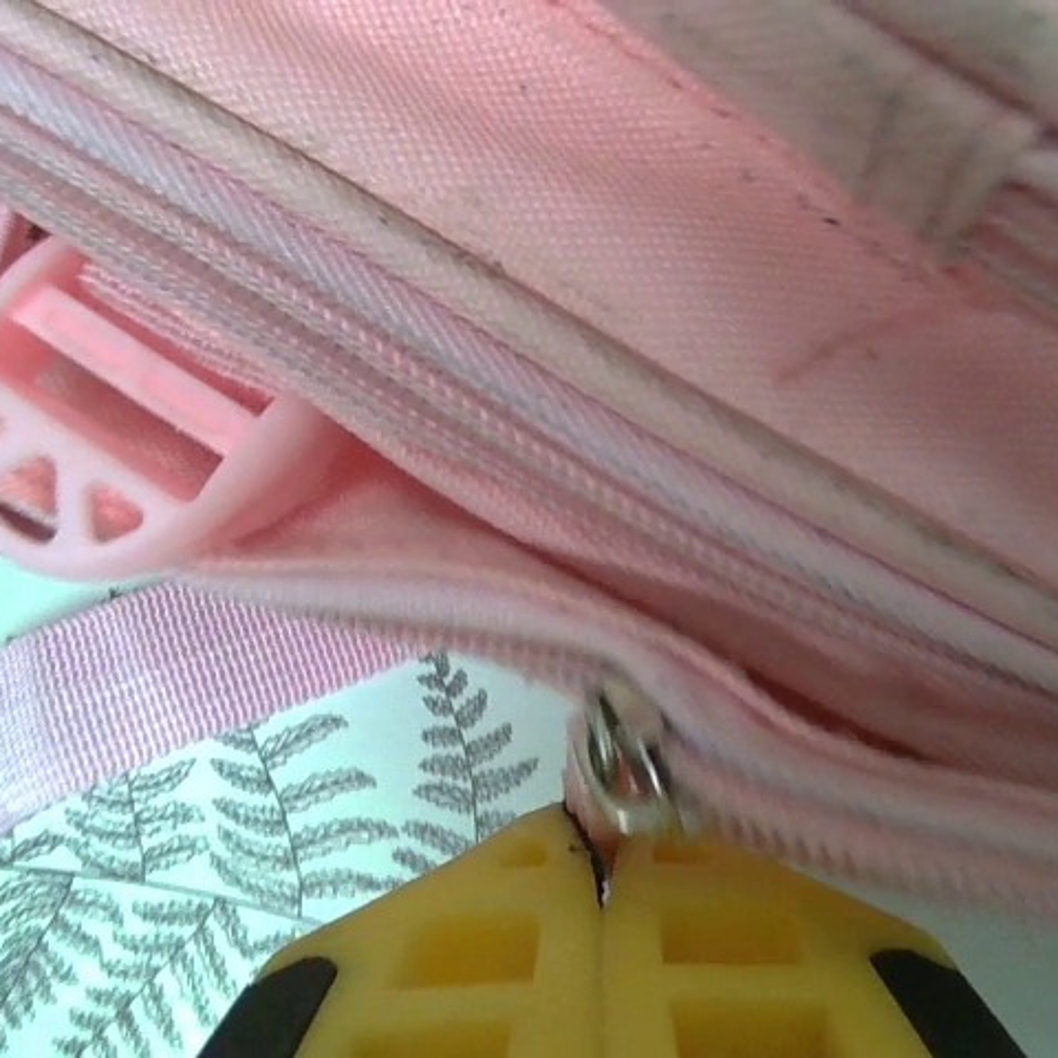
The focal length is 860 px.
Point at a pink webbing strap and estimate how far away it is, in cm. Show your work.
Location: (100, 684)
Endpoints: (79, 610), (144, 760)
Span in pixels = √((144 − 79)² + (760 − 610)²) = 163 px
Actual span ≈ 2.6 cm
Depth = focal length × actual span / span in pixels = 860 × 2.6 / 163 = 13.7 cm
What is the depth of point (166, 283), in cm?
8.0
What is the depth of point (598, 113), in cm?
7.3
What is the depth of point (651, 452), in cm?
7.7
